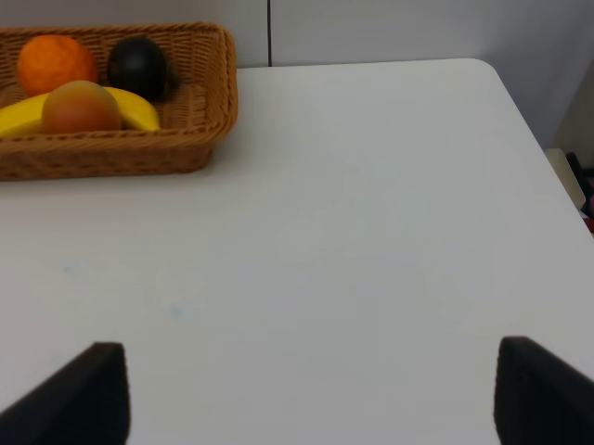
(1) Which one is deeper in the image, the spot at pixel (316, 188) or the spot at pixel (207, 31)?
Solution: Probably the spot at pixel (207, 31).
(2) How far back from the lens is the spot at pixel (571, 167)? Use cm. No need to be exact.
Solution: Its depth is about 72 centimeters.
(3) Please tell me the depth of the spot at pixel (539, 324) as seen from the camera. Use cm. No need to be exact.
Solution: The spot at pixel (539, 324) sits about 42 centimeters away.
(4) quick q: the spot at pixel (250, 211) under 80 centimeters from the cam? Return a boolean.
Solution: true
(5) Give the depth of the spot at pixel (471, 145) relative to the camera. Use cm. No need to be exact.
Solution: Approximately 56 centimeters.
(6) I want to know how far the spot at pixel (207, 31) is from the spot at pixel (471, 145). Use cm. No need to be exact.
Solution: Around 30 centimeters, point to point.
(7) From this vantage point, how far off is the spot at pixel (487, 128)? Use cm. No need to be exact.
Solution: 57 centimeters or so.
(8) how far between the spot at pixel (316, 188) and the spot at pixel (571, 167)
Use cm. No need to be exact.
Solution: 39 centimeters or so.
